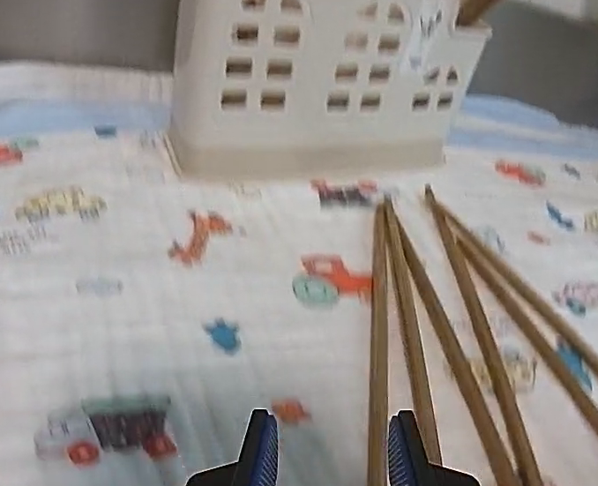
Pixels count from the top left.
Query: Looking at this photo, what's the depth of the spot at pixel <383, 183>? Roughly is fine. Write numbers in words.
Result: Three hundred forty-four millimetres.
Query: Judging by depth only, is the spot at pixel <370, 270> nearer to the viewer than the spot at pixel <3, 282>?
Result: No.
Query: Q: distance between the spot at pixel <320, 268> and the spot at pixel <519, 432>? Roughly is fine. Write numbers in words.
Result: One hundred twenty-five millimetres.
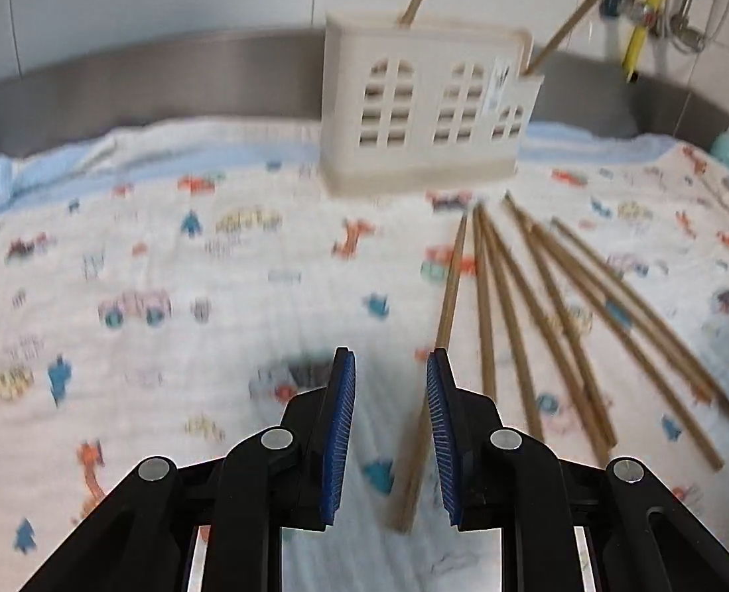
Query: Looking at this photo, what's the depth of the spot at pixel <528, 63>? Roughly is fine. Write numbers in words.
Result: Two hundred eighty-one millimetres.
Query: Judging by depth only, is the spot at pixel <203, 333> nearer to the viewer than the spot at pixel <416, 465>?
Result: No.
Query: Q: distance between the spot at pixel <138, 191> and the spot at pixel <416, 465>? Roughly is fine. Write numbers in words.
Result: Three hundred nine millimetres.
